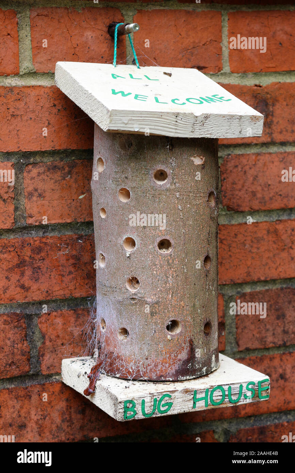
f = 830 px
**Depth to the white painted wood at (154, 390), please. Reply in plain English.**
Looking through the camera, the white painted wood at (154, 390) is about 29.7 inches away.

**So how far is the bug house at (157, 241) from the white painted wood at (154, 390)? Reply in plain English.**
The 3D distance between the bug house at (157, 241) and the white painted wood at (154, 390) comes to 5.3 inches.

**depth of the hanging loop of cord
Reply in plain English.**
The camera is separated from the hanging loop of cord by 33.1 inches.

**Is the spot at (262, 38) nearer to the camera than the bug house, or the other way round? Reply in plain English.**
Looking at the bug house and the spot at (262, 38), what sits nearer the lens is the bug house.

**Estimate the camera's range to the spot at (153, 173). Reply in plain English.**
From the viewpoint of this photo, the spot at (153, 173) is 29.9 inches away.

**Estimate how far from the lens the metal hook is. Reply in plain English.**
The depth at the metal hook is 32.7 inches.

